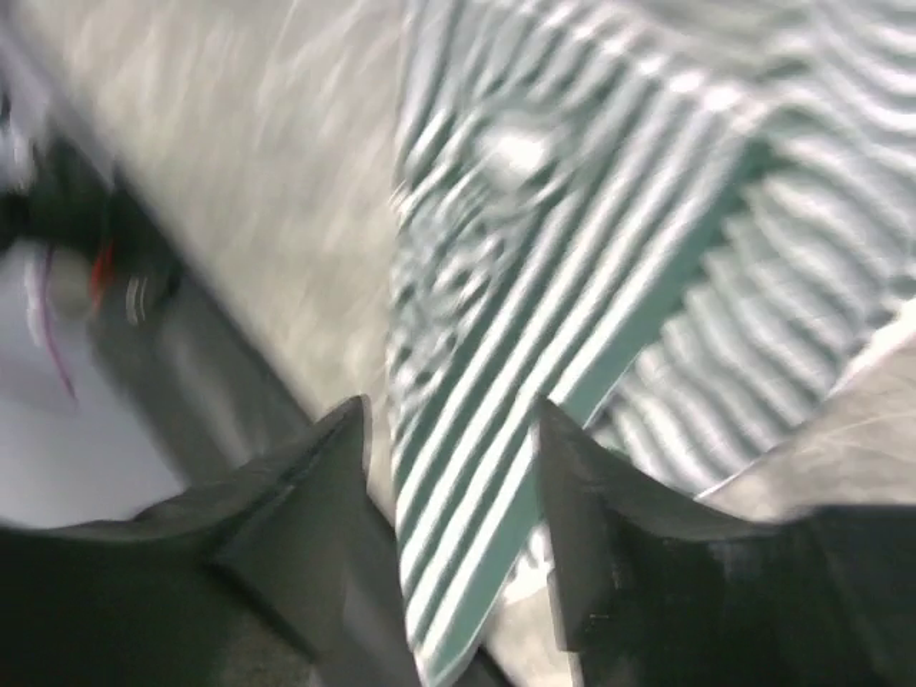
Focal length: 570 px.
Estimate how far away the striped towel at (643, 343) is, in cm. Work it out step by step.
Real size ≈ 24.2 cm
Opposite edges: (390, 343), (865, 343)
Apparent size = 865 − 390 = 475 px
Depth = focal length × real size ÷ apparent size = 570 × 24.2 ÷ 475 = 29.0 cm
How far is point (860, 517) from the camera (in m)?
0.034
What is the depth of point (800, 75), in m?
0.246
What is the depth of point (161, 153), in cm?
42.2
